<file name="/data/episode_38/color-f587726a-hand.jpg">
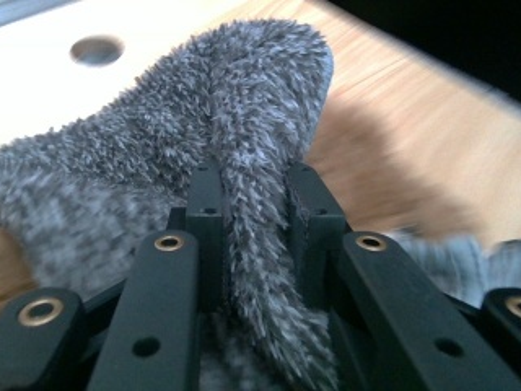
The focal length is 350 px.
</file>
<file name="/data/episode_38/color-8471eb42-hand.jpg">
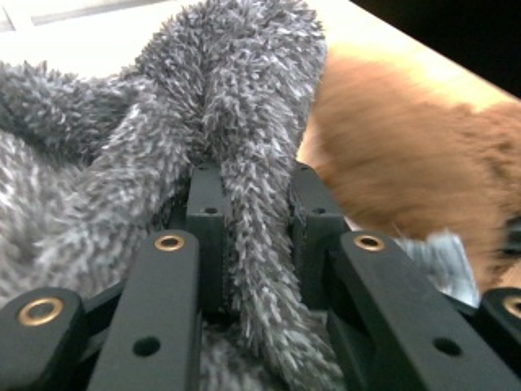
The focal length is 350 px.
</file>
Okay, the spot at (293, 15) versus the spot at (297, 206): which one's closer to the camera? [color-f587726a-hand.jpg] The spot at (297, 206)
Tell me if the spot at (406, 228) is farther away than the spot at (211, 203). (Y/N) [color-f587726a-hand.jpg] Y
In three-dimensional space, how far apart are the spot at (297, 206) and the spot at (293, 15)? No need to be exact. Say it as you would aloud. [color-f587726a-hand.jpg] Thirty-six centimetres
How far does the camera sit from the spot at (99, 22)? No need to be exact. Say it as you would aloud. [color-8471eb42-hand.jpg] Thirty-seven centimetres
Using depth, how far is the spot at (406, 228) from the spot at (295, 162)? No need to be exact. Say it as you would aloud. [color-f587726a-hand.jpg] Seventeen centimetres
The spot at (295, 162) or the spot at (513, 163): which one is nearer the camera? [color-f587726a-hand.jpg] The spot at (295, 162)
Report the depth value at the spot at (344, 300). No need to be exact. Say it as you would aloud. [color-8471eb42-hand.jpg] Eight centimetres
